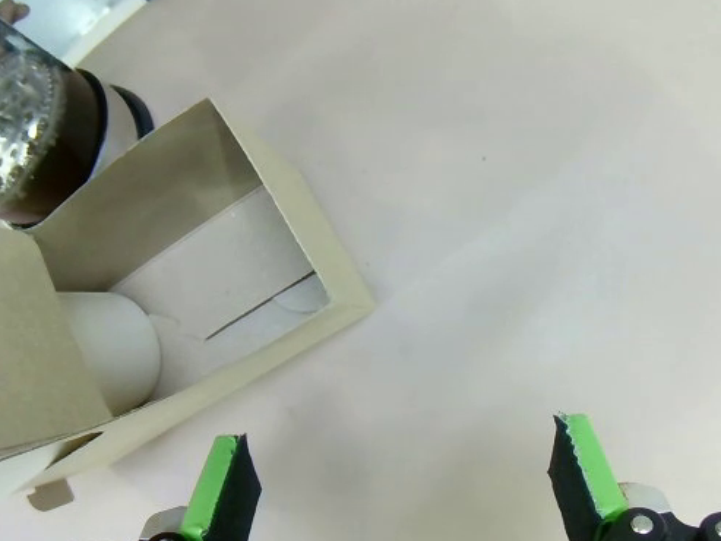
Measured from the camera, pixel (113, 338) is 9 inches away.
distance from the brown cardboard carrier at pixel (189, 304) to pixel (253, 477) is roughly 6 inches
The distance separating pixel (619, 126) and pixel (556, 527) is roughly 8 inches.
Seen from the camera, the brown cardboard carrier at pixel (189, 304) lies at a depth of 10 inches.
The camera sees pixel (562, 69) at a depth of 9 inches.
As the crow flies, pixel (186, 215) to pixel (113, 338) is 3 inches.
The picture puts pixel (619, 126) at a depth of 9 inches.
